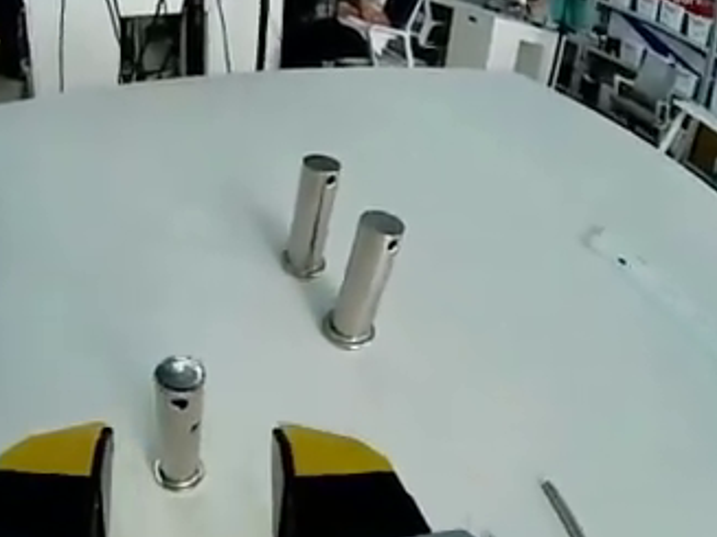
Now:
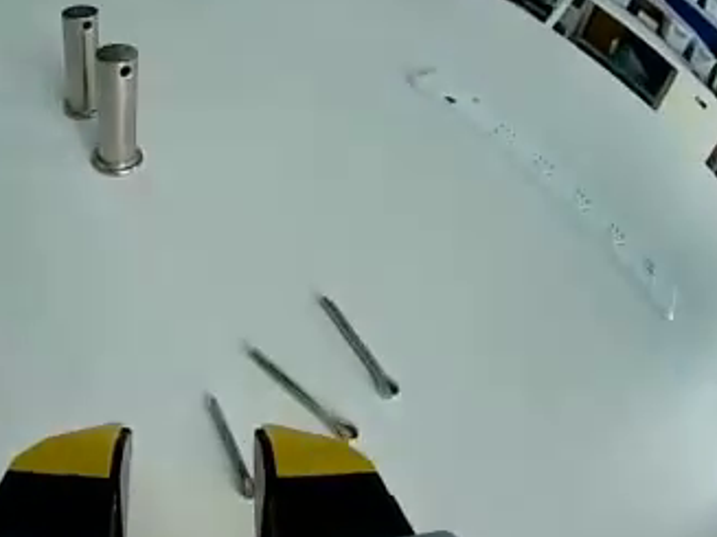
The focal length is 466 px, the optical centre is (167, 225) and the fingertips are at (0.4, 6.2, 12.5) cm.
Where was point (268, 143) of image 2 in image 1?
[484, 318]
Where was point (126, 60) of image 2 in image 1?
[394, 232]
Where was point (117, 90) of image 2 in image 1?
[377, 262]
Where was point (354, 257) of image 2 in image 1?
[572, 440]
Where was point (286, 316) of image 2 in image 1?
[515, 501]
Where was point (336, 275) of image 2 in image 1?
[556, 458]
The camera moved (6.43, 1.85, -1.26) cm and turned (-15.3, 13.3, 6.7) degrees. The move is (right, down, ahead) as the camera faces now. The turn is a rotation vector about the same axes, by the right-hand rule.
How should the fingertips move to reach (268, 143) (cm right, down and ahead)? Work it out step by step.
Same point in image 1: (484, 318)
Lens distortion: too large to triangulate
Depth ≈ 25.8 cm
Right of the camera ≈ 5.8 cm
Down from the camera ≈ -4.7 cm
From the fingertips = (right, down, depth) − fingertips = (5.8, -4.7, 25.8) − (0.4, 6.2, 12.5) = (5.4, -10.9, 13.3) cm
Would closing now pinch that exact spot? no
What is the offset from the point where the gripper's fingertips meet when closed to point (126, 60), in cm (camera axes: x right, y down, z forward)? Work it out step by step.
Same point in image 1: (394, 232)
Lens distortion: too large to triangulate
Depth ≈ 19.0 cm
Right of the camera ≈ -1.8 cm
Down from the camera ≈ -7.1 cm
From the fingertips = (right, down, depth) − fingertips = (-1.8, -7.1, 19.0) − (0.4, 6.2, 12.5) = (-2.2, -13.3, 6.5) cm
Would closing now pinch that exact spot? no
